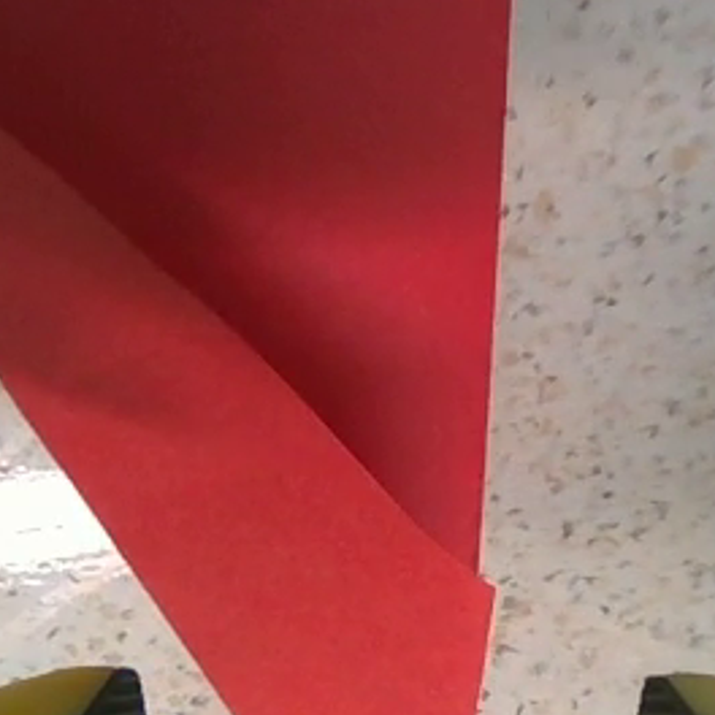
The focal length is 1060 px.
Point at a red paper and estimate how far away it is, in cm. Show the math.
Position in the image: (188, 171)
Endpoints: (51, 449), (499, 135)
Size in the image = √((499 - 51)² + (449 - 135)²) = 547 px
Physical size ≈ 7.3 cm
Distance = focal length × physical size / size in the image = 1060 × 7.3 / 547 = 14.1 cm
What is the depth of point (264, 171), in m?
0.13
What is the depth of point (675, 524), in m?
0.19
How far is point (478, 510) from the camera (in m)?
0.17
